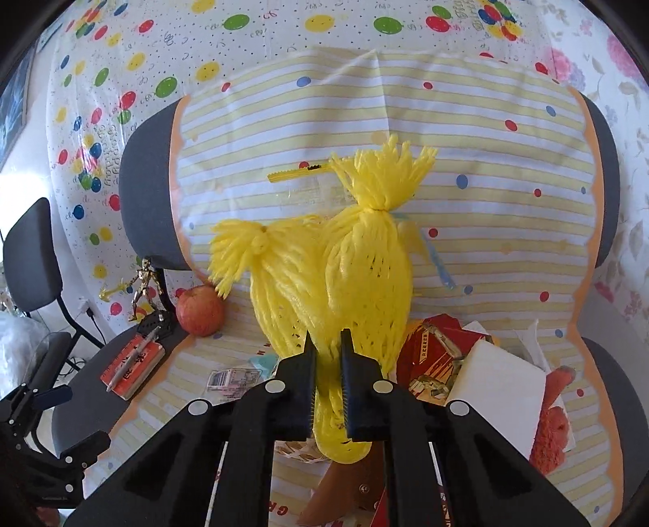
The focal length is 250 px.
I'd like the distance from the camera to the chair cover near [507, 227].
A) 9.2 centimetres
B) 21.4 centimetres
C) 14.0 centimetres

B

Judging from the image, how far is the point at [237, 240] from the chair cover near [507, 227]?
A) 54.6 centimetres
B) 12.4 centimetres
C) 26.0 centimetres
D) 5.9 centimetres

C

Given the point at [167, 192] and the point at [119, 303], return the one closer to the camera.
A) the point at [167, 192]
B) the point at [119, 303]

A

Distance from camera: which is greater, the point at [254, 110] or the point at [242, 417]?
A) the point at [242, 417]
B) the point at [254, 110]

B

